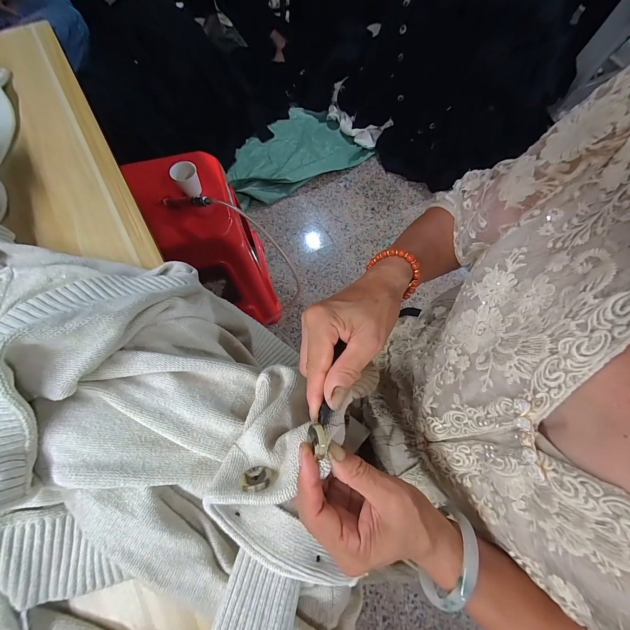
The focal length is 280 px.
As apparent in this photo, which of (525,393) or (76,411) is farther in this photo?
(76,411)

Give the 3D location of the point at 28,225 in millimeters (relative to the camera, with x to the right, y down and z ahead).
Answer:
(-425, -133, 415)

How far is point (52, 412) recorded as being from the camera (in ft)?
0.824

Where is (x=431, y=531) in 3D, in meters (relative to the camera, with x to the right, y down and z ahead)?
(0.085, 0.159, 0.205)

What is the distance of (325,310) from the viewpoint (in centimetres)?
22.3

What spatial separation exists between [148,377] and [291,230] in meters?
1.102

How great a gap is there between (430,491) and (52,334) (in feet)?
1.388

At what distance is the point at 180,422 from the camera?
0.849 feet

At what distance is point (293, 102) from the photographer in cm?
154.5

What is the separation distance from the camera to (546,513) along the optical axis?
196 millimetres

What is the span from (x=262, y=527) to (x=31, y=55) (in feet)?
2.892

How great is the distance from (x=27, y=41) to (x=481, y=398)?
0.972 meters

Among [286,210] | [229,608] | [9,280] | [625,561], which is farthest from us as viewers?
[286,210]

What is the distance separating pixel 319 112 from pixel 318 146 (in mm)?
280

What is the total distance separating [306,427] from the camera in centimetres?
23.0

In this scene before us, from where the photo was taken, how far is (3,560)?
0.792 feet

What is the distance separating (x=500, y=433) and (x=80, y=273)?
47.5cm

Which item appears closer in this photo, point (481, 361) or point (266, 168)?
point (481, 361)

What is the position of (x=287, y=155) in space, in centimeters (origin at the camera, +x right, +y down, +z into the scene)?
(-14.1, -83.1, 145.4)

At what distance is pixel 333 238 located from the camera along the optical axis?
127.7cm

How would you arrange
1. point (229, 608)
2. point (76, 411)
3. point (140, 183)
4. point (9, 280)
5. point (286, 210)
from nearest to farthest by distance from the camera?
point (229, 608) → point (76, 411) → point (9, 280) → point (140, 183) → point (286, 210)

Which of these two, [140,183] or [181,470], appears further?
[140,183]

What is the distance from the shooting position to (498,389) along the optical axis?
22.8 centimetres
